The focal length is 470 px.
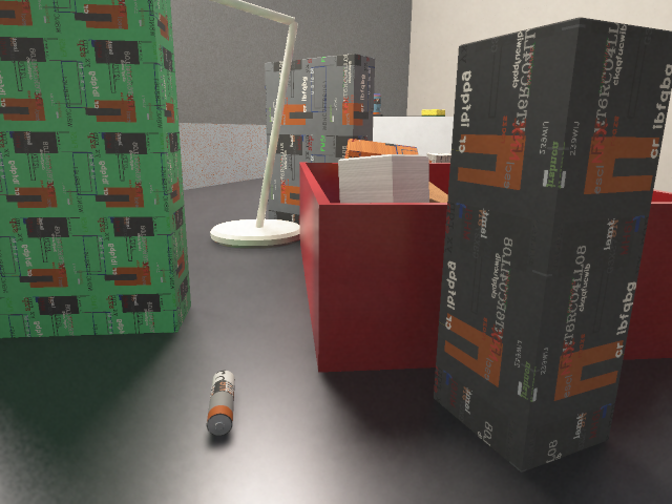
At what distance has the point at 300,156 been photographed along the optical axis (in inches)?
32.14

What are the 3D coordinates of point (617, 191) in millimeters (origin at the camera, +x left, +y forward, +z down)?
(-131, 221, -28)

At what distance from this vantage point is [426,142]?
1.576 metres

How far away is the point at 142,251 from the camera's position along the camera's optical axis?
38.0 cm

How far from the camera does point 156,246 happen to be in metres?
0.380

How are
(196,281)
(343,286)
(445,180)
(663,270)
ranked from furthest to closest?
(445,180), (196,281), (663,270), (343,286)

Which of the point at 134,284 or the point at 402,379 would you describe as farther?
the point at 134,284

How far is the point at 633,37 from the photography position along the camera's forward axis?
20.2cm

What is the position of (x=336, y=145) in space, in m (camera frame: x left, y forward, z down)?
(-0.001, 0.765, -0.172)

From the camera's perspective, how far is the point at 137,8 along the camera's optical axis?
33.6 cm

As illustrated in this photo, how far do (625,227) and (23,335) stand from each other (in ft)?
1.414

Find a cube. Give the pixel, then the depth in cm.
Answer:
(384, 179), 38.8 cm

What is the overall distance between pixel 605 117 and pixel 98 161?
33.4 cm

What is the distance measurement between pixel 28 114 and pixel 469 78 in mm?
309

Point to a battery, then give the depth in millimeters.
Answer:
(221,403), 273 millimeters

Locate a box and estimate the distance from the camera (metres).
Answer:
(547,229), 0.211 metres

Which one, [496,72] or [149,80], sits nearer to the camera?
[496,72]

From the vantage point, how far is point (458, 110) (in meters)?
0.258

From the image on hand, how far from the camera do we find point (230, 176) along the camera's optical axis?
149.2 cm

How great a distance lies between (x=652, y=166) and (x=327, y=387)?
0.736 feet
